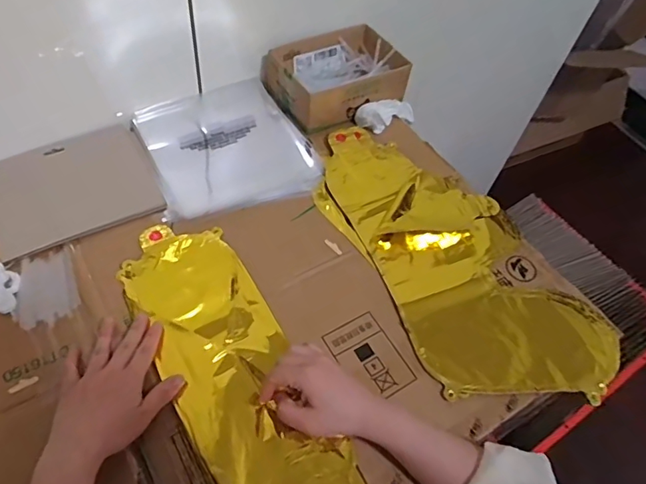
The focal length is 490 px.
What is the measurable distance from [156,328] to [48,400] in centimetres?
12.2

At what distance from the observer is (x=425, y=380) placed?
0.528 meters

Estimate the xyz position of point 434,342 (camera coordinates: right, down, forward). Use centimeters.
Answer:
(12.4, 11.3, 55.0)

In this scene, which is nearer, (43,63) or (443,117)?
(43,63)

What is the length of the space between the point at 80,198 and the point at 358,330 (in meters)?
0.393

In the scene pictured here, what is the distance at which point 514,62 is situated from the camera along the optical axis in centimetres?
139.7

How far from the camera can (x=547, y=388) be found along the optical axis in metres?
0.542

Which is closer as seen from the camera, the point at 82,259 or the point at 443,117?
the point at 82,259

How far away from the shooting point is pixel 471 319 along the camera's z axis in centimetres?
56.8

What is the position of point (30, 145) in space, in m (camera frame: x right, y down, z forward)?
(-0.393, -0.130, 0.635)

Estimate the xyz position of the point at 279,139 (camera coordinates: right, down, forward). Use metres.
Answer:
(-0.063, -0.148, 0.697)

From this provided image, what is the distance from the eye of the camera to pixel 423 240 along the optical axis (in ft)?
2.081

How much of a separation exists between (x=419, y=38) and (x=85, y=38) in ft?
3.579

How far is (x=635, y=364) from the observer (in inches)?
35.85

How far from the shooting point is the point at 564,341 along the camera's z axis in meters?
0.580

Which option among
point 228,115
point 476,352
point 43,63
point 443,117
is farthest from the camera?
point 443,117

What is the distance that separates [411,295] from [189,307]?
255 millimetres

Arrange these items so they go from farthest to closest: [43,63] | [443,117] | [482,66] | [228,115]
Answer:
[443,117]
[482,66]
[228,115]
[43,63]

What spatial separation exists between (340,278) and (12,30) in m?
0.492

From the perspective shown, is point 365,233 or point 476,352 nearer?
point 476,352

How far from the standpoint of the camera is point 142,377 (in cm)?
47.1

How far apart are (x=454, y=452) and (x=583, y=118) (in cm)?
162.6

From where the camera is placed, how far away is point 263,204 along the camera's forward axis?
64.2 centimetres
